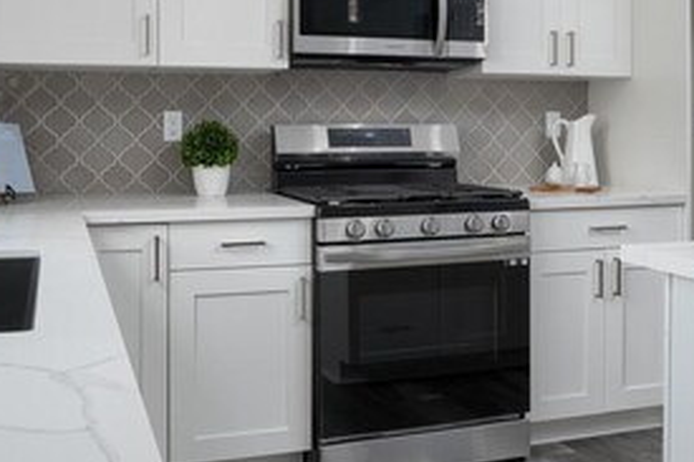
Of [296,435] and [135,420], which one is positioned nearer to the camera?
[135,420]

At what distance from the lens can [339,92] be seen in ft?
11.0

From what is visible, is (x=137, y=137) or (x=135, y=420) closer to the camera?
(x=135, y=420)

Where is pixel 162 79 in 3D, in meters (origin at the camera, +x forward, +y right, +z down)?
(3.15, -0.67, -0.55)

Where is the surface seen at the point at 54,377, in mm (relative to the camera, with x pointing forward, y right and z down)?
(914, -297, 146)

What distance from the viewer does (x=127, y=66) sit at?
286cm

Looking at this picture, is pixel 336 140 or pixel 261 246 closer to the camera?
pixel 261 246

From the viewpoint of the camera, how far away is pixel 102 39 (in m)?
2.78

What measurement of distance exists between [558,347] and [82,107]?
6.20ft

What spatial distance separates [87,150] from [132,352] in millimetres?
813

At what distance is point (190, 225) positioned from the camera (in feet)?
8.85

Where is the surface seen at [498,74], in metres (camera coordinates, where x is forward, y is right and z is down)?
(3.26, 0.58, -0.60)

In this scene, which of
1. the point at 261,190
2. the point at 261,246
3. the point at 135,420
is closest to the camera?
the point at 135,420

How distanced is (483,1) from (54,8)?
4.81ft

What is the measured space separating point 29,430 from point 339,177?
2.59 m

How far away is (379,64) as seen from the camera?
314 centimetres

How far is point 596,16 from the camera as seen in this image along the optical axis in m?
3.36

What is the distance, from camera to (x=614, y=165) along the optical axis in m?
3.56

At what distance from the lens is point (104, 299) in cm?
132

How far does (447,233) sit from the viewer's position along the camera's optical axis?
287cm

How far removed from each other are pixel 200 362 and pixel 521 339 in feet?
3.49

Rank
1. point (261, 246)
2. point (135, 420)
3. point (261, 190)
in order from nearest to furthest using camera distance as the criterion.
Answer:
point (135, 420), point (261, 246), point (261, 190)

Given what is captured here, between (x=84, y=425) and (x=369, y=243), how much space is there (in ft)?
6.70
